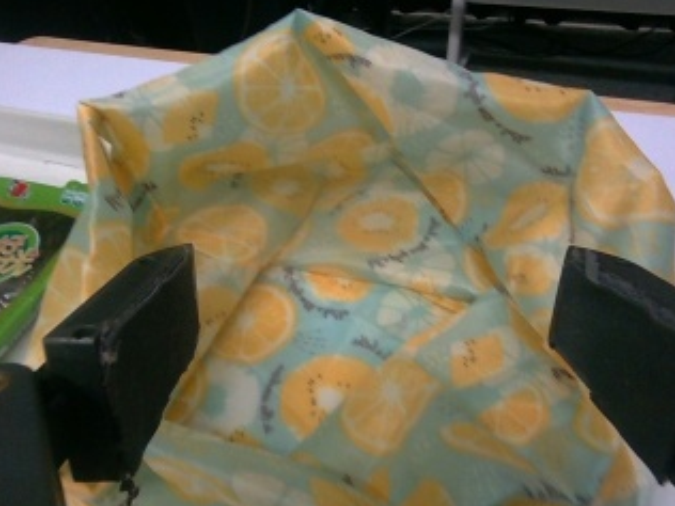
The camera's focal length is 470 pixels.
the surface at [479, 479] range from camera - 6.2 in
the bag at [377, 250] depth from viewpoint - 10.2 in
